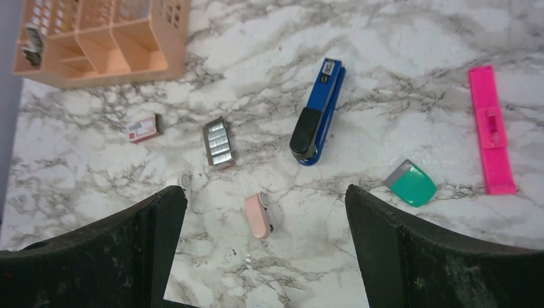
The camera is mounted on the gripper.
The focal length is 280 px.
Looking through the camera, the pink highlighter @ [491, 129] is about 12.8 in away.
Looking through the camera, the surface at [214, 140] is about 18.0 in away.
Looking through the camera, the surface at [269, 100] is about 17.3 in away.
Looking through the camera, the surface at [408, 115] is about 14.6 in away.
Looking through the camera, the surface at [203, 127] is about 18.7 in away.
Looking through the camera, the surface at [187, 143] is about 19.0 in away.
